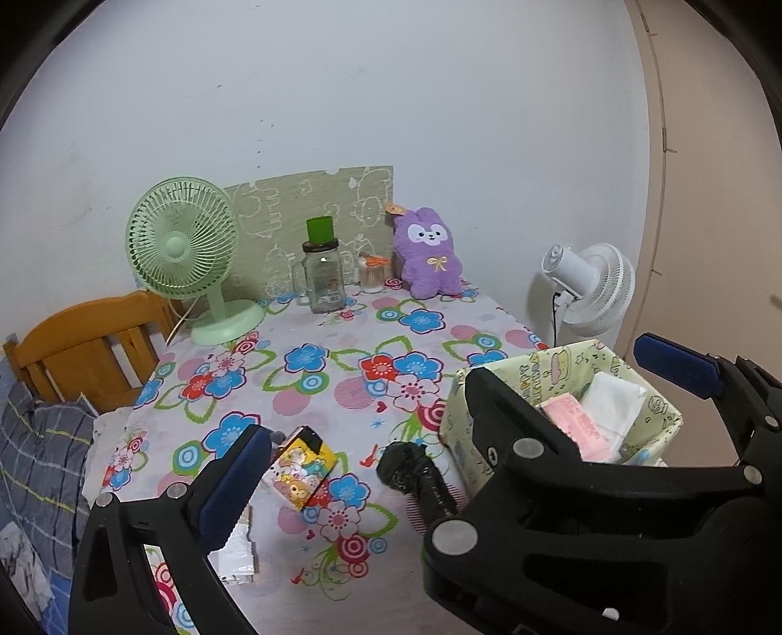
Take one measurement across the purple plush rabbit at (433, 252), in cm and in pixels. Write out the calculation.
Actual size: about 11.5 cm
Opposite edges: (403, 260), (453, 247)
Apparent size = sqrt((453 - 403)^2 + (260 - 247)^2) = 52 px
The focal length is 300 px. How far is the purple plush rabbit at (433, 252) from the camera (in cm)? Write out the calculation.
Distance from the camera = focal length * actual size / apparent size = 300 * 11.5 / 52 = 66.3 cm
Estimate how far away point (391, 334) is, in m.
0.520
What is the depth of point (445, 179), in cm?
66.1
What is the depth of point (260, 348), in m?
0.500
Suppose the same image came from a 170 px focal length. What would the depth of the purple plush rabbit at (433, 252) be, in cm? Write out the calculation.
Distance from the camera = focal length * actual size / apparent size = 170 * 11.5 / 52 = 37.6 cm
